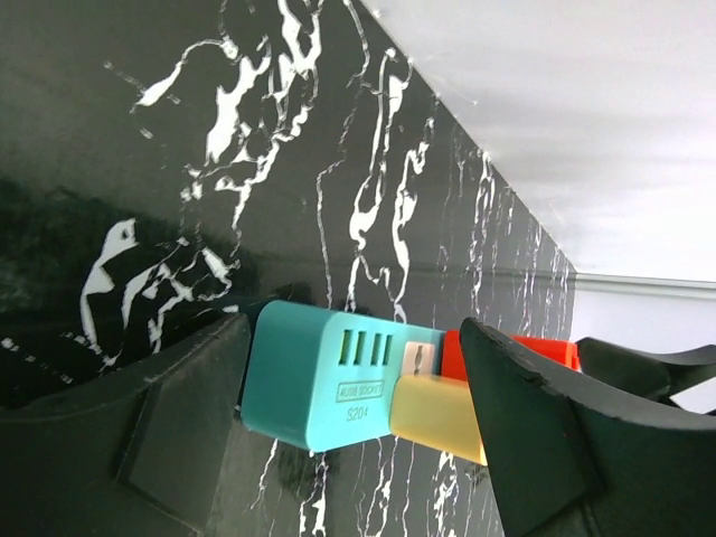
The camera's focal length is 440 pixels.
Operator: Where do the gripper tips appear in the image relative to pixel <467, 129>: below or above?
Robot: Below
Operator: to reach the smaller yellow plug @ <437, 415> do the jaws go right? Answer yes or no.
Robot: Yes
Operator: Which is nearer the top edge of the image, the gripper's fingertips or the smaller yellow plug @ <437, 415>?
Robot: The gripper's fingertips
